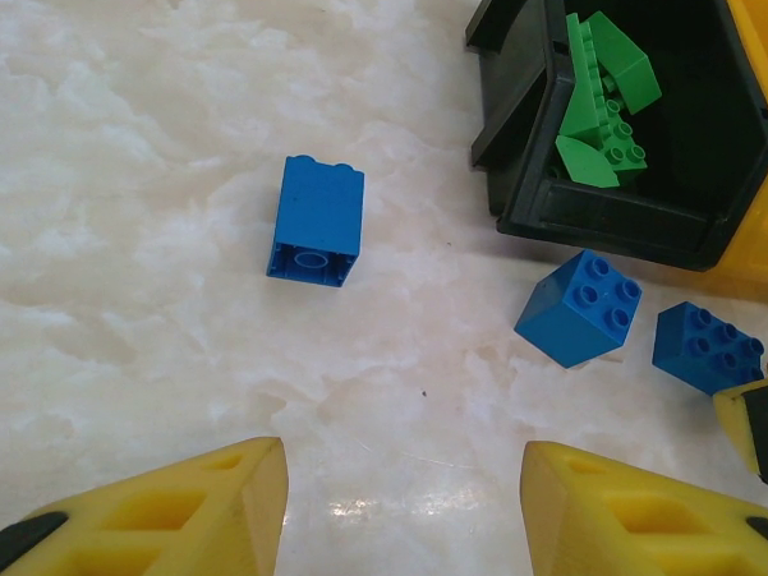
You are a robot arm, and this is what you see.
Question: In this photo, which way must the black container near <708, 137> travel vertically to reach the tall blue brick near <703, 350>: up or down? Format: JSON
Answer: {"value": "down"}

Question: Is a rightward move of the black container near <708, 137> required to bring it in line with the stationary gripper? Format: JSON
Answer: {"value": false}

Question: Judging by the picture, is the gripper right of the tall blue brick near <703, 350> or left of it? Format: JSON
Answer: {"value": "left"}

